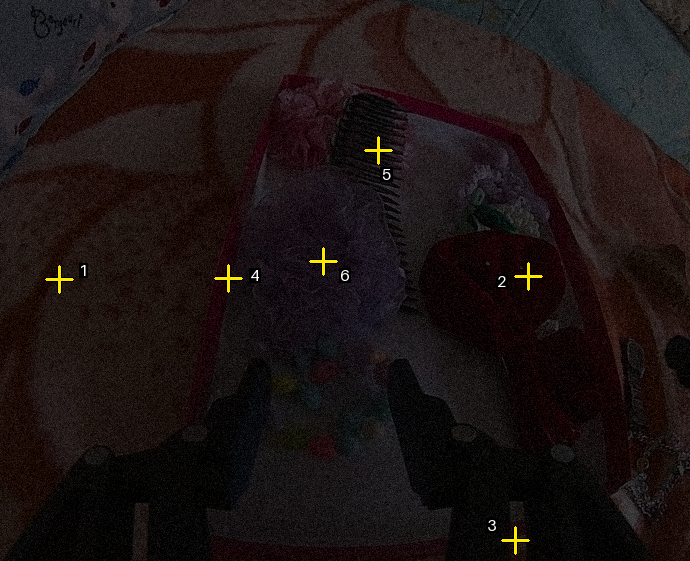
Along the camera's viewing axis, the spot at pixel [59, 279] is 13.2 centimetres out.
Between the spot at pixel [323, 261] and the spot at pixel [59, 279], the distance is 14.0 centimetres.
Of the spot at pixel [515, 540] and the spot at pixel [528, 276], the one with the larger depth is the spot at pixel [528, 276].
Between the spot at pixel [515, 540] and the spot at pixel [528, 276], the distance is 13.5 centimetres.
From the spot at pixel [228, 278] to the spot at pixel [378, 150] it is 11.8 centimetres.
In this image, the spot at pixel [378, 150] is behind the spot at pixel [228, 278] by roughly 5.8 centimetres.
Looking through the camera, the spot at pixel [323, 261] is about 13.1 centimetres away.
